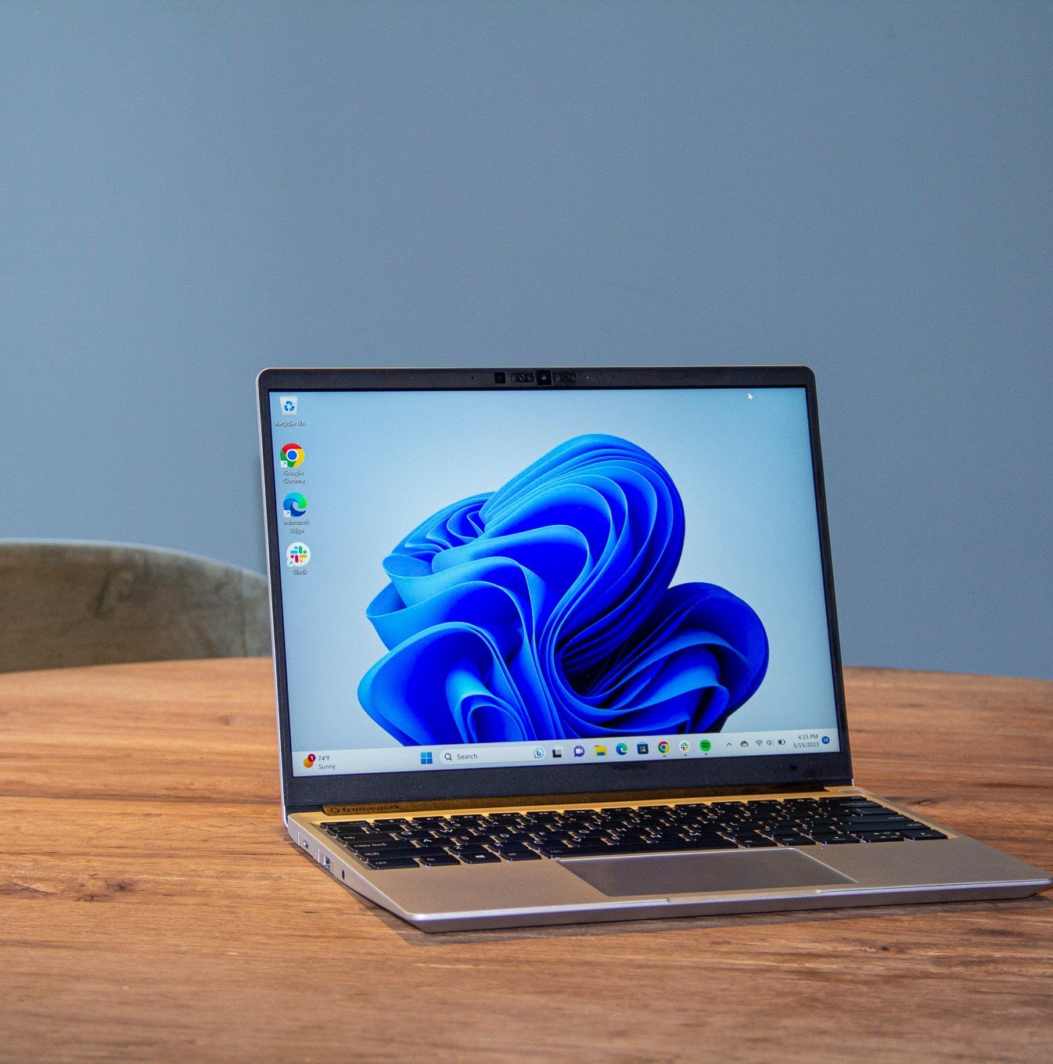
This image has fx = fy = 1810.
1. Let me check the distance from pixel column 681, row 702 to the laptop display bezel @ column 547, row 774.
about 80 mm
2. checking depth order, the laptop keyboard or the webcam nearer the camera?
the laptop keyboard
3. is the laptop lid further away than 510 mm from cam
yes
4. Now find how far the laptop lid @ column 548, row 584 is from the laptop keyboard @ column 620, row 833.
about 143 mm
